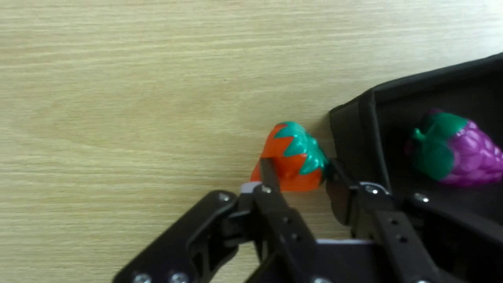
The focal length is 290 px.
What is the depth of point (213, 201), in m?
0.115
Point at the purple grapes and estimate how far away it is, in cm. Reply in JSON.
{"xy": [470, 155], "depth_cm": 18.0}
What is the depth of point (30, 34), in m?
0.218
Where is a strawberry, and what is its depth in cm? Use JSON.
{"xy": [292, 155], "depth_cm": 16.6}
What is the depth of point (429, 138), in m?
0.199
